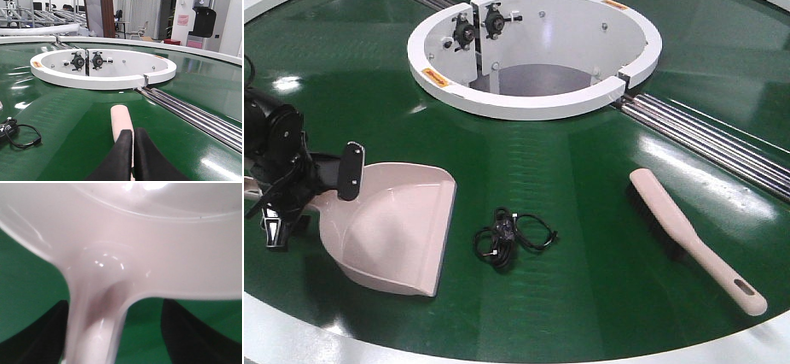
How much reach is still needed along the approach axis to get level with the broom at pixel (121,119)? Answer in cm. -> 24.8 cm.
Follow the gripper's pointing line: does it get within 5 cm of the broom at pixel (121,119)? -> No.
